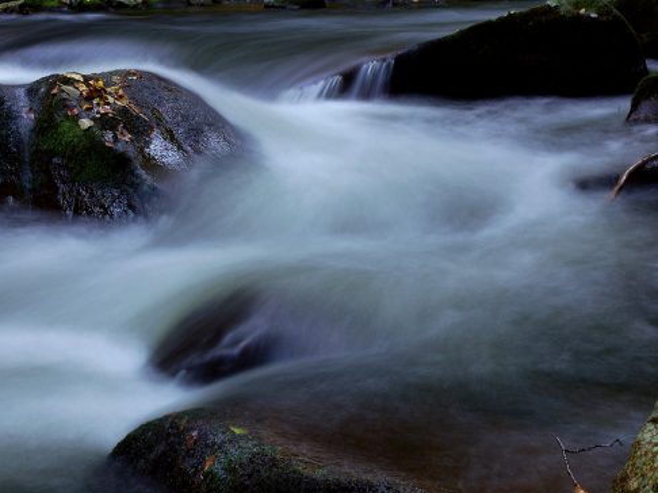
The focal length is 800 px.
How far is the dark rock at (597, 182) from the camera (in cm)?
659.8
